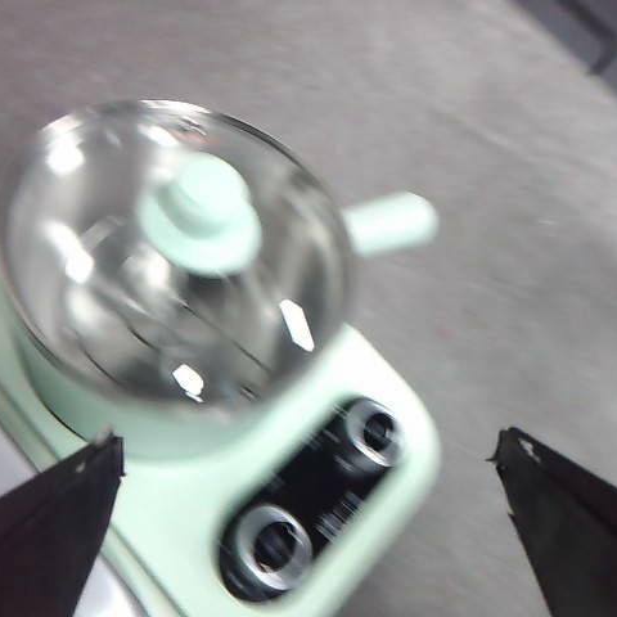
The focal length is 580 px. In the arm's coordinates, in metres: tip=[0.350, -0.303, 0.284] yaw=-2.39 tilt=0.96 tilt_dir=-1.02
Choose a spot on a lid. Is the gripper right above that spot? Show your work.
Lid: at (175, 253)
Going straight down, the gripper lands at: (201, 585)
Error right in the picture ≈ -0.035 m
Error up in the picture ≈ 0.106 m
Picture right, in the arm's axes = (cos(yaw), sin(yaw)) = (cos(-2.39), sin(-2.39)) = (-0.731, -0.683)
Picture up, in the arm's axes = (-sin(yaw), cos(yaw)) = (0.683, -0.731)
Move = error right × picture right + error up × picture up = -0.035 × (-0.731, -0.683) + 0.106 × (0.683, -0.731) = (0.098, -0.054) m
Target = tip + move = (0.350, -0.303) + (0.098, -0.054) = (0.448, -0.357) m
Length of the move = √(0.098² + (-0.054)²) = 0.112 m
Lined up (within 0.02 m)? 0.112 ≥ 0.02, so no
